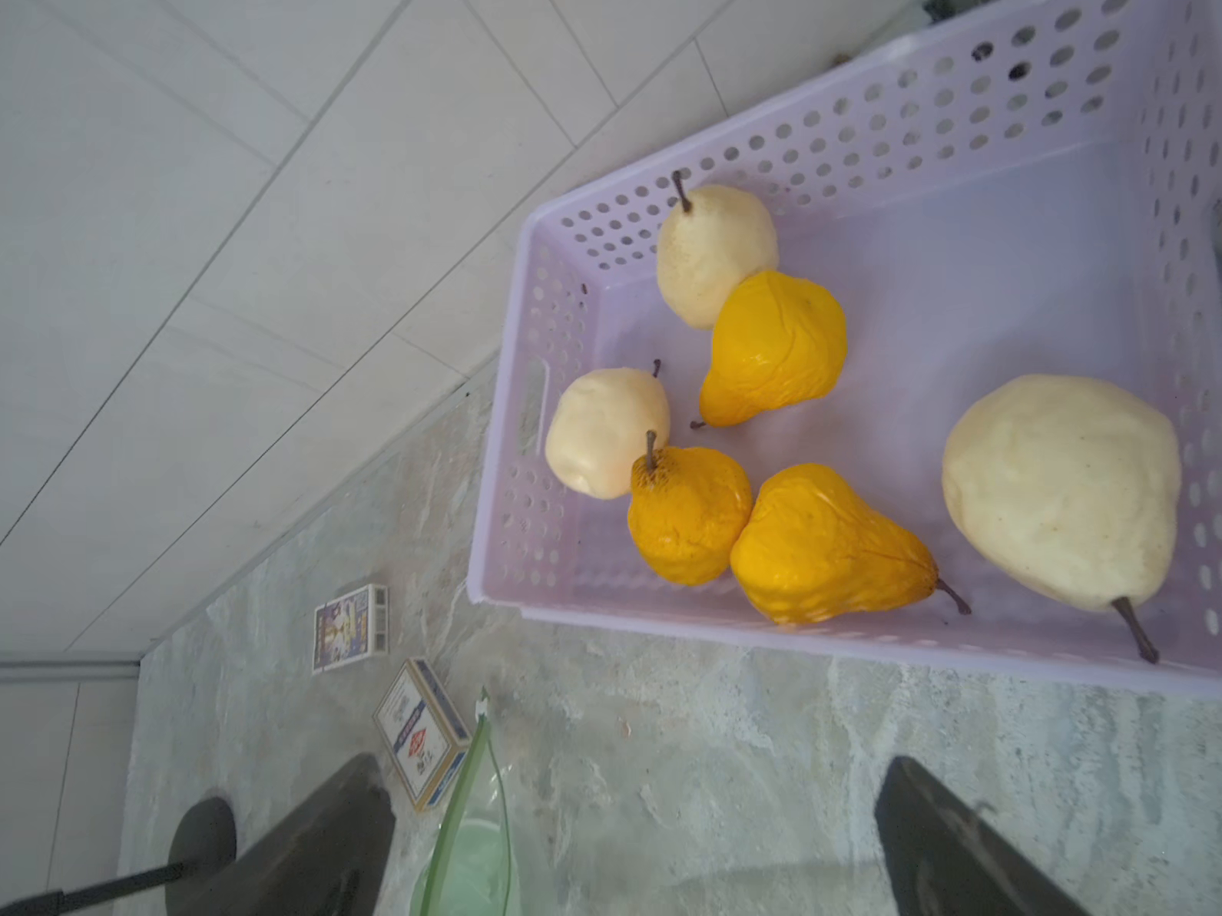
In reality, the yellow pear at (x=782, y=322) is 6.6 centimetres wide.
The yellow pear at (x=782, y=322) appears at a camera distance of 25.4 centimetres.
